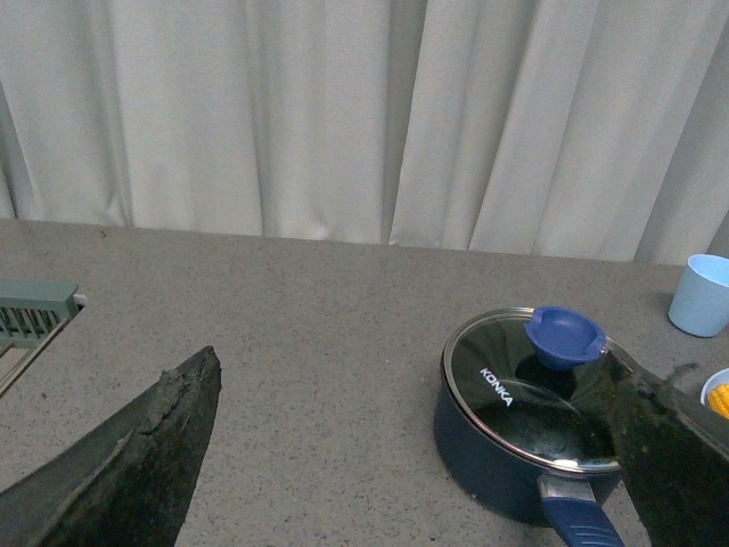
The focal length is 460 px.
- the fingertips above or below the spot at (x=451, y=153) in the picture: below
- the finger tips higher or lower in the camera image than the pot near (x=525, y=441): higher
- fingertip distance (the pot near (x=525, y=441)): 26 cm
